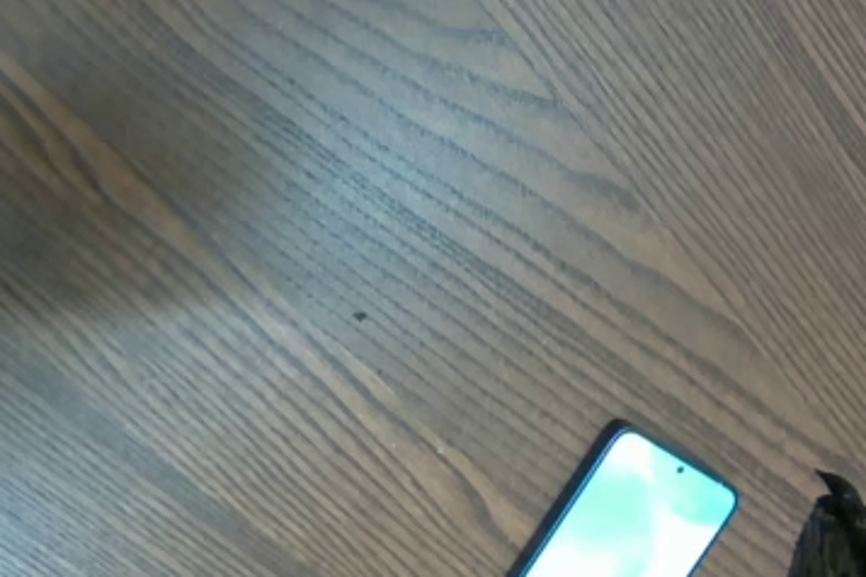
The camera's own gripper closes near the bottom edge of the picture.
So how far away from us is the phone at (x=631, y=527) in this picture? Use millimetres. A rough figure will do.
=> 334 mm
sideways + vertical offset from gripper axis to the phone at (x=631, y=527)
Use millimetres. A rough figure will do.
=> right 116 mm, then down 173 mm
